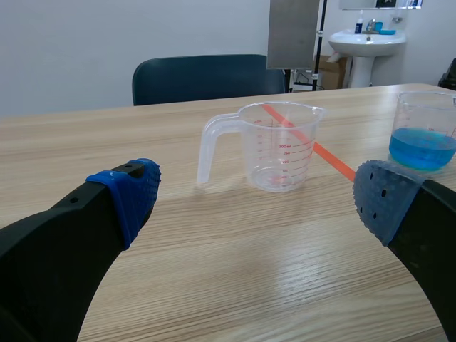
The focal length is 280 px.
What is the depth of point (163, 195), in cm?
33.8
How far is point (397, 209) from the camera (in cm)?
9.3
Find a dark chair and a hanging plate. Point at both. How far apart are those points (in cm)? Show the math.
Dark chair: at (206, 77), depth ≈ 79.7 cm
Hanging plate: at (293, 32), depth ≈ 28.0 cm
Difference across the image ≈ 19.0 cm
Depth difference = 79.7 - 28.0 = 51.7 cm
Total distance = √(difference across the image² + depth difference²) = √(19.0² + 51.7²) = 55.1 cm
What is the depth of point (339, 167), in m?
0.39
